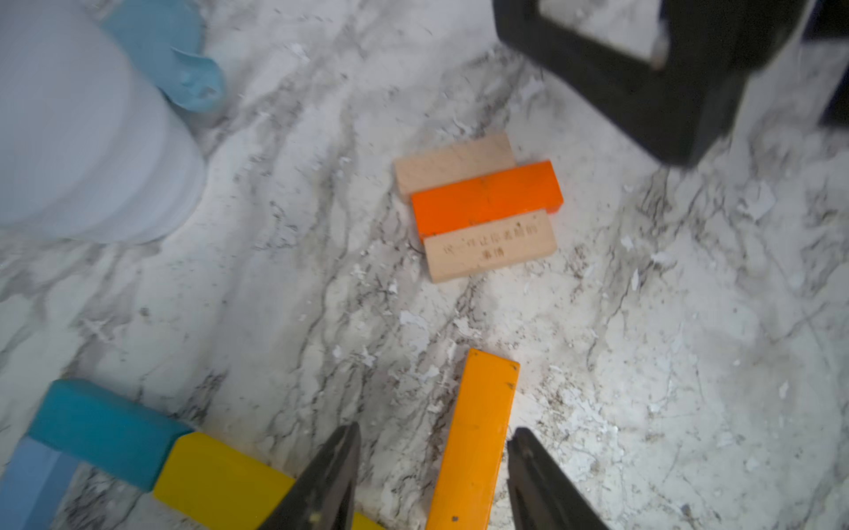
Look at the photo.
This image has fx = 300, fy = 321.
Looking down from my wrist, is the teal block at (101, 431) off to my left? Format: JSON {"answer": true}
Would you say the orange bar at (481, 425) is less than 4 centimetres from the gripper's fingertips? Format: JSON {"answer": false}
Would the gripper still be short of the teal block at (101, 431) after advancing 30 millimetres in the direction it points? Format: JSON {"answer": true}
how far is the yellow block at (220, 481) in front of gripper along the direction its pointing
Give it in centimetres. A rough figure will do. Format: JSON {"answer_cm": 3}
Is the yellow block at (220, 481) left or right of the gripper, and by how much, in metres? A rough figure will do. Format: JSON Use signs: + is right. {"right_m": -0.11}
